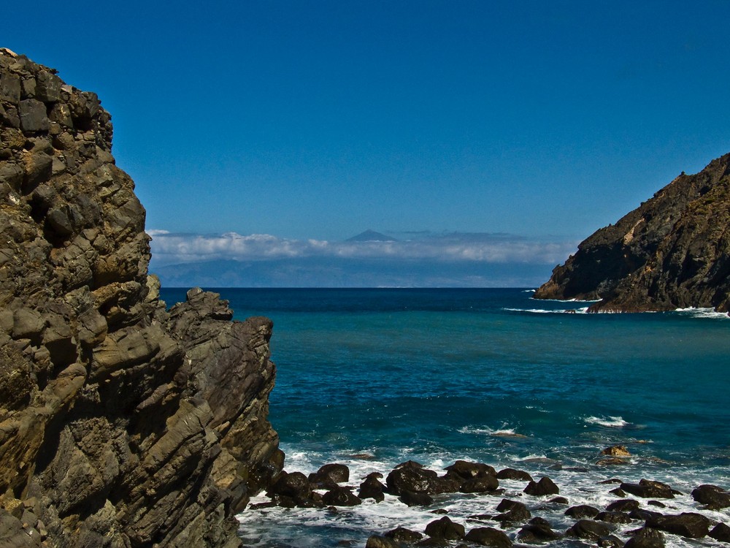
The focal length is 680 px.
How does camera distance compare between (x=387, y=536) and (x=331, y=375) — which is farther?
(x=331, y=375)

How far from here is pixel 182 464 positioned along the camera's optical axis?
16500 millimetres

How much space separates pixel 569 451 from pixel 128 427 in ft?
82.3

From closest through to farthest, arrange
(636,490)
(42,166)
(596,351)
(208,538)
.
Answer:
(42,166)
(208,538)
(636,490)
(596,351)

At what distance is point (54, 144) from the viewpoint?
13.5 meters

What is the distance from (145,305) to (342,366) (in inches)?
1778

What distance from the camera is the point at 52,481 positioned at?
1255cm

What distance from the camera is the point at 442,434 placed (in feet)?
123

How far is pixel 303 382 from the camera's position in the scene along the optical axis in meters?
51.6

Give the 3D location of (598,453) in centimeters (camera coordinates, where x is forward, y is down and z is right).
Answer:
(3375, 887, 1154)

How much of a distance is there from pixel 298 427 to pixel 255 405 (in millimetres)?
10315

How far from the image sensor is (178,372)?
1638 cm

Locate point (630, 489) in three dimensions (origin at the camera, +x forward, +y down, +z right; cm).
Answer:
(2719, 860, 1058)

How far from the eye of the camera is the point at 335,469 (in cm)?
2908

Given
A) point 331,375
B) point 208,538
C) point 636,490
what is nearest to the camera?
point 208,538

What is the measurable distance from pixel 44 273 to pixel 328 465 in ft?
64.0

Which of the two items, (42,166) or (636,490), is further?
(636,490)

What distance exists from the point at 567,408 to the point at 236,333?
25.2 m

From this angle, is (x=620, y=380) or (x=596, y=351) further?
(x=596, y=351)

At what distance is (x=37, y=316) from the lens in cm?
1162

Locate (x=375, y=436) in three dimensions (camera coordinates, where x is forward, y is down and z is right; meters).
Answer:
(36.88, 8.78, 0.57)

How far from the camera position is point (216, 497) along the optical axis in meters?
19.0

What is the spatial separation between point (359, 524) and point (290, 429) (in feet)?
46.9
